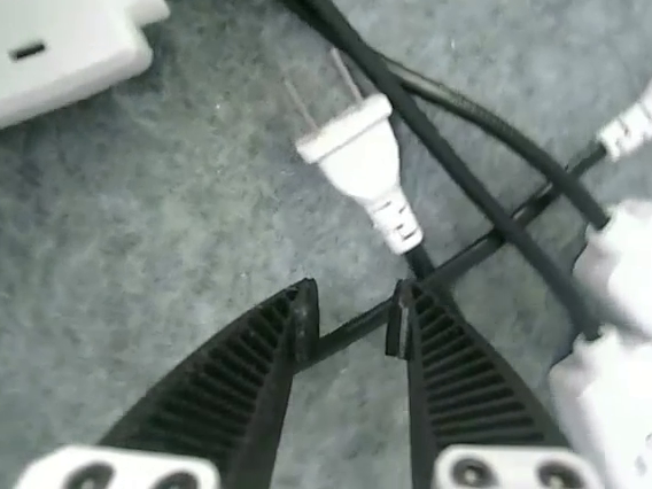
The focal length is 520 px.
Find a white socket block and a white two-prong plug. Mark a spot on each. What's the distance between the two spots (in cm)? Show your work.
White socket block: pixel (63, 13), depth ≈ 9.6 cm
White two-prong plug: pixel (354, 149), depth ≈ 12.5 cm
Difference across the image ≈ 5.7 cm
Depth difference = 12.5 - 9.6 = 2.9 cm
Total distance = sqrt(difference across the image^2 + depth difference^2) = sqrt(5.7^2 + 2.9^2) = 6.4 cm
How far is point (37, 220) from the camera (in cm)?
11.8
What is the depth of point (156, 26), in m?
0.118
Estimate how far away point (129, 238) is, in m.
0.123
